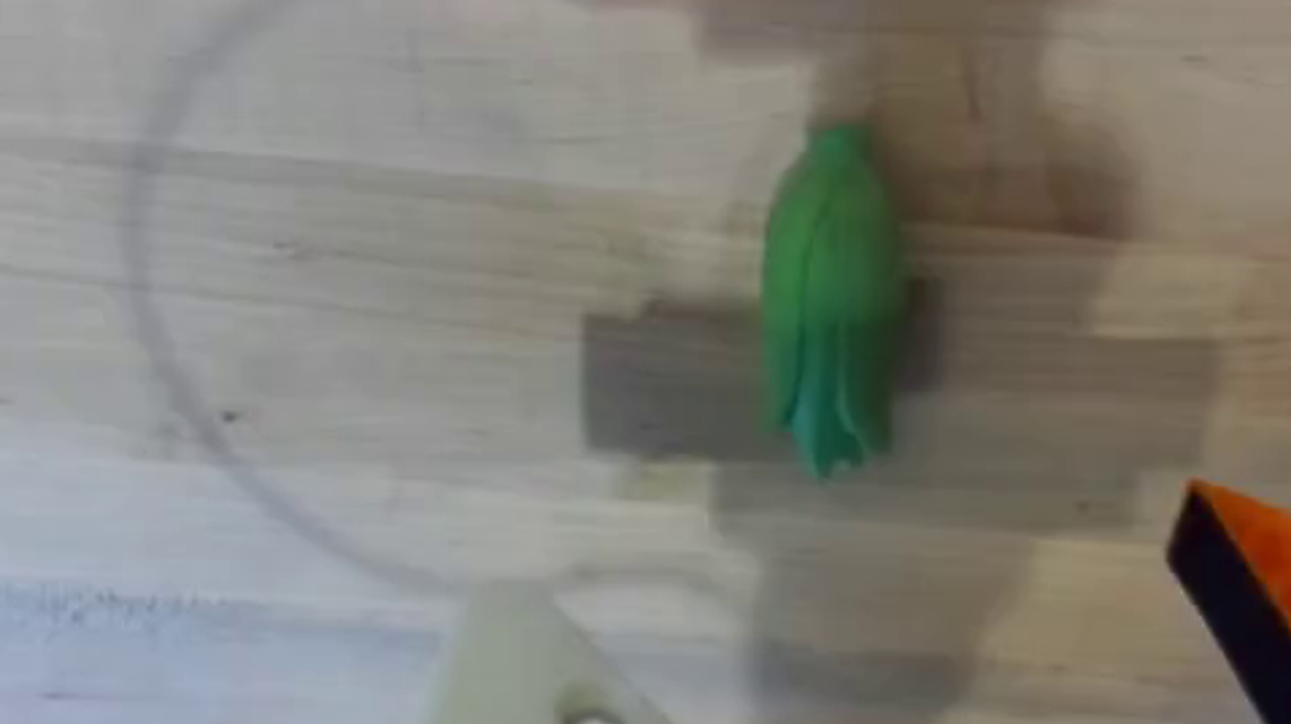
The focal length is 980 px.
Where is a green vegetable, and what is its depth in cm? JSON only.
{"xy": [830, 252], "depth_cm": 24.4}
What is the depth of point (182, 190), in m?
0.270
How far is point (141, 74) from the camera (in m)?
0.260
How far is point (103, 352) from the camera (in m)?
0.287
